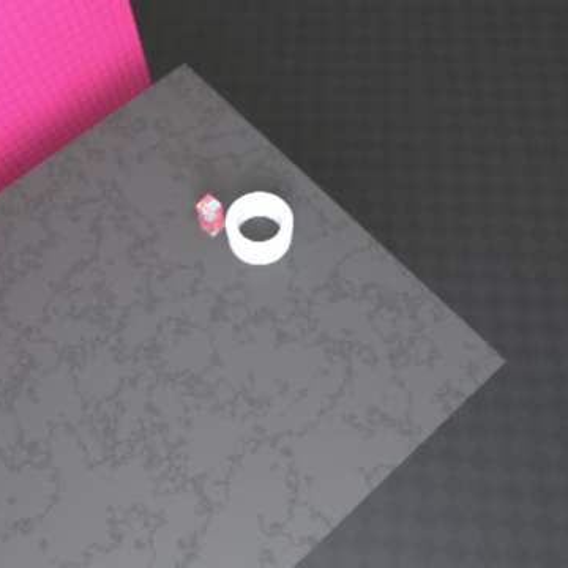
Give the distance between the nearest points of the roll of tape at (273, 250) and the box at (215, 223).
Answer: Around 1.0 cm
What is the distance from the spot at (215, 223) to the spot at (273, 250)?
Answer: Around 10.8 cm
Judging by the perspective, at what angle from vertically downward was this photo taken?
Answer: Around 21 degrees
